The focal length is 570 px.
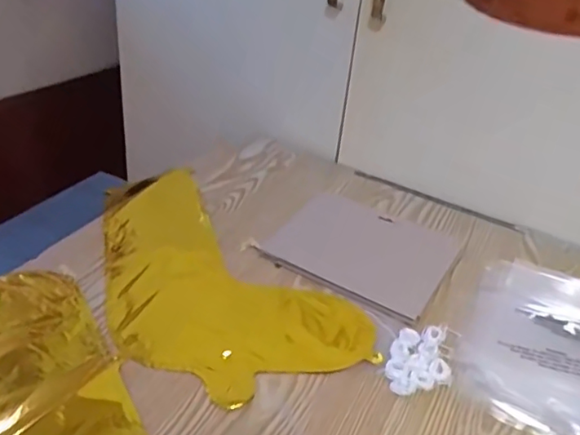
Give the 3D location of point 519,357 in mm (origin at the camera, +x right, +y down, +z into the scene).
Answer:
(228, 140, 568)

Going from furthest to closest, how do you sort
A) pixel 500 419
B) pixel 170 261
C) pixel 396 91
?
1. pixel 396 91
2. pixel 170 261
3. pixel 500 419

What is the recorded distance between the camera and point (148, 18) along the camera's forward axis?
1143 mm

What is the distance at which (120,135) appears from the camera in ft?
3.780

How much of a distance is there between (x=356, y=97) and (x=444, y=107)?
0.410 ft

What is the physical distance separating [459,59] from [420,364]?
40.6 cm

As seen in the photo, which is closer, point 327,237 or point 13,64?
point 327,237

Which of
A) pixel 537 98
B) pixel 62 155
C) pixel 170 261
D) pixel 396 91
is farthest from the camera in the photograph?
pixel 62 155

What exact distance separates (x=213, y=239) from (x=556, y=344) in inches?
15.31

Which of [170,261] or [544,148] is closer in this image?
[170,261]

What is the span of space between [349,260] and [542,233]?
263mm

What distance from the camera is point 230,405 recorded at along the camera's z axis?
48.3 centimetres

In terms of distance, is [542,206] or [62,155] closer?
[542,206]

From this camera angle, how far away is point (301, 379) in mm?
514

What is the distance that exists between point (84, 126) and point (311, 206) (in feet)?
1.777

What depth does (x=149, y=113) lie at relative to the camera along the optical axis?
1.197 metres

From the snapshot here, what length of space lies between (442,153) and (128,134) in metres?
0.668

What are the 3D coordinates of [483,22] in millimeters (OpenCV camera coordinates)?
(238, -240, 701)

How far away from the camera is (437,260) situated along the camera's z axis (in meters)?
0.686

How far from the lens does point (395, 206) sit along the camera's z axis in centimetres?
78.7

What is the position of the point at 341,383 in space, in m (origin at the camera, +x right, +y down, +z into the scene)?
(0.046, 0.149, 0.514)

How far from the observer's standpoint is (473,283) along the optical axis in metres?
0.656

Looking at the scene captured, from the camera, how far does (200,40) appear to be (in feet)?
4.112
